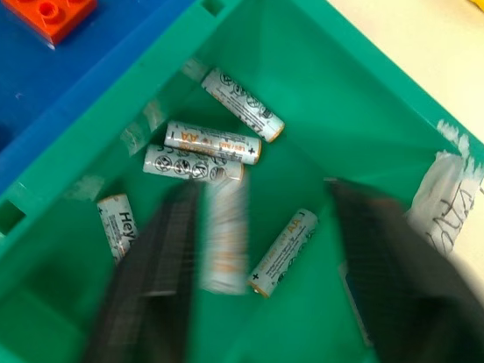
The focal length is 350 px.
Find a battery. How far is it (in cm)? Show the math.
Location: (246, 108)
Opposite edges: (235, 114), (251, 95)
Size in the image = sqrt((251 - 235)**2 + (114 - 95)**2) = 25 px
Real size ~ 1.3 cm
Distance from the camera = focal length * real size / size in the image = 350 * 1.3 / 25 = 18.2 cm
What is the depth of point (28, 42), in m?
0.168
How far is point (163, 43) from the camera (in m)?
0.103
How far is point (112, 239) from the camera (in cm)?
16.3
